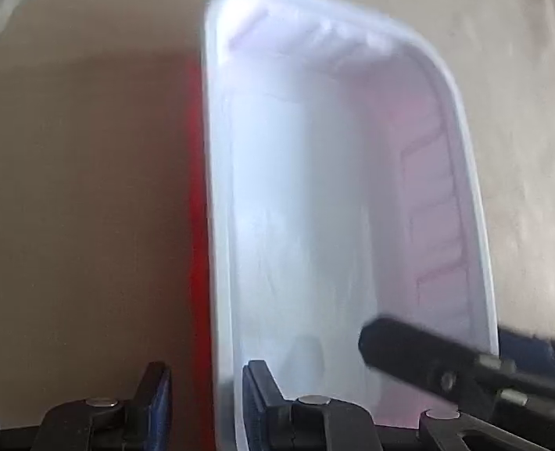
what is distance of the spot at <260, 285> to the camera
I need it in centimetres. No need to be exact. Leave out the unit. 19
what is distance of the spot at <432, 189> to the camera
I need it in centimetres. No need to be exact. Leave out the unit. 22
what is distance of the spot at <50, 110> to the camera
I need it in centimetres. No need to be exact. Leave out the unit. 18
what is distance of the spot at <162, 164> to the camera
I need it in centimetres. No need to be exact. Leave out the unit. 20
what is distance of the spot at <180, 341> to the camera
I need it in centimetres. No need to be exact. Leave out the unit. 18
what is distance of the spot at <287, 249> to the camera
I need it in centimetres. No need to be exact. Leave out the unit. 20
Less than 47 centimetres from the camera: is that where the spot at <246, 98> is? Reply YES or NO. YES.
